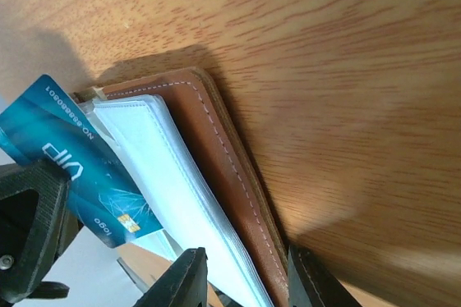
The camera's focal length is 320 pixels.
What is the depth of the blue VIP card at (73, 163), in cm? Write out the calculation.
Actual size ≈ 8.2 cm
Edge pixels: (15, 101), (141, 235)
Size in the image = √((141 − 15)² + (235 − 101)²) = 184 px
Distance = focal length × actual size ÷ size in the image = 320 × 8.2 ÷ 184 = 14.3 cm
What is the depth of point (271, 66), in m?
0.061
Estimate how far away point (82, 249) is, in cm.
64.4
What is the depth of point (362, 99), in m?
0.051
